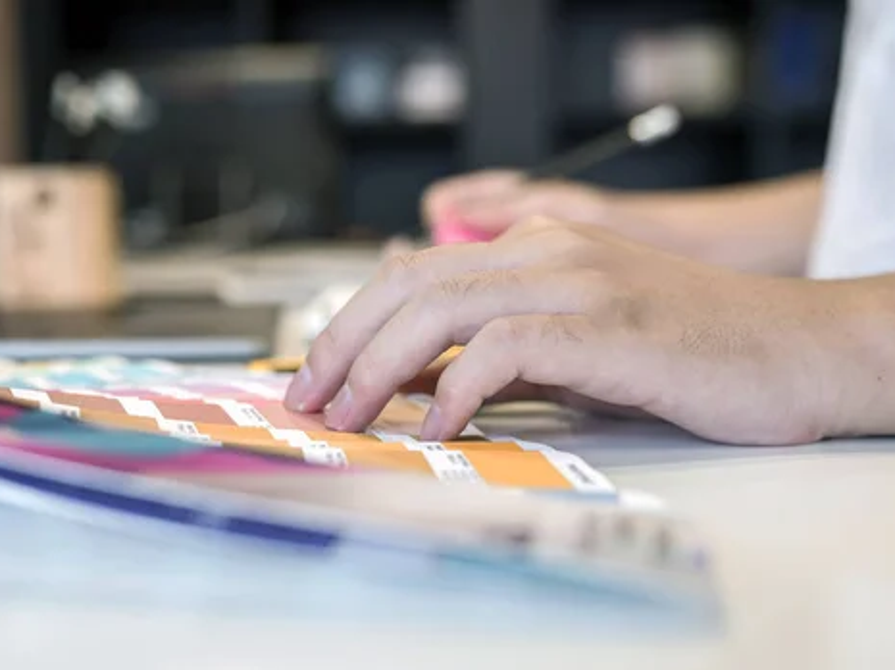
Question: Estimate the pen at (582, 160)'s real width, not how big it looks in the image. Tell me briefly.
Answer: Maybe 9 millimetres.

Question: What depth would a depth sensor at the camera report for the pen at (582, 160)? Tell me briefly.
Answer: It's about 729 millimetres away.

